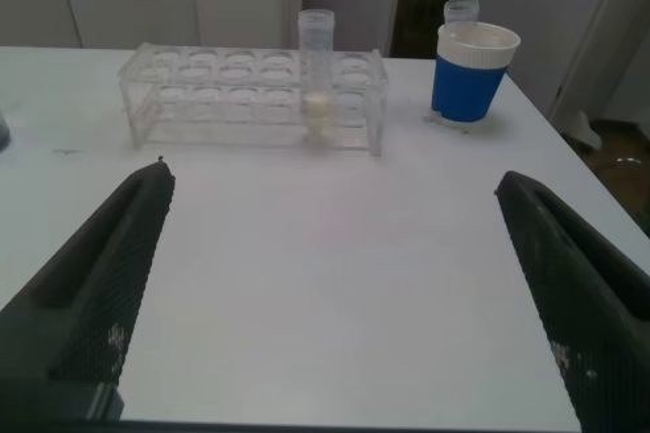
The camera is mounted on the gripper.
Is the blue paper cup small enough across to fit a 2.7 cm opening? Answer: no
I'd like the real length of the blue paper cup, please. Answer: approx. 10.0 cm
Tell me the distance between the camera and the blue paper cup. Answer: approx. 43.0 cm
